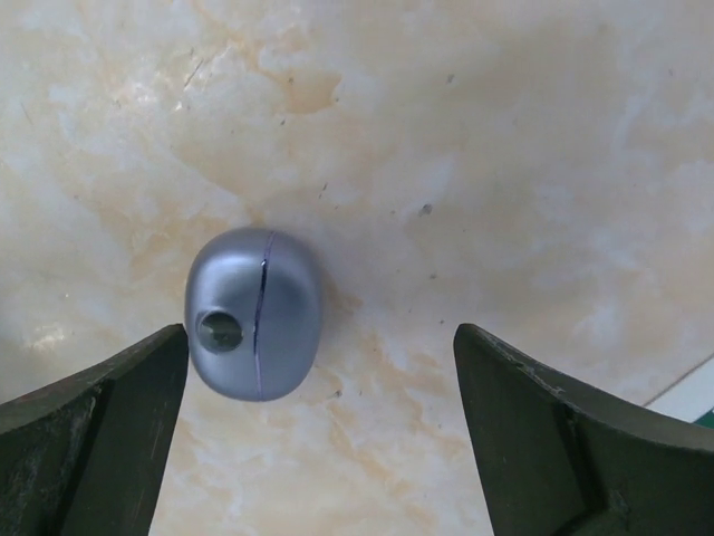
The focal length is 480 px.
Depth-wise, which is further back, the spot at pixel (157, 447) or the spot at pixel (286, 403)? The spot at pixel (286, 403)
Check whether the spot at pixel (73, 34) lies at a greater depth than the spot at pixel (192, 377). No
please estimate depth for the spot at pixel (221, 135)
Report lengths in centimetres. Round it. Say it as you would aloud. Sixteen centimetres
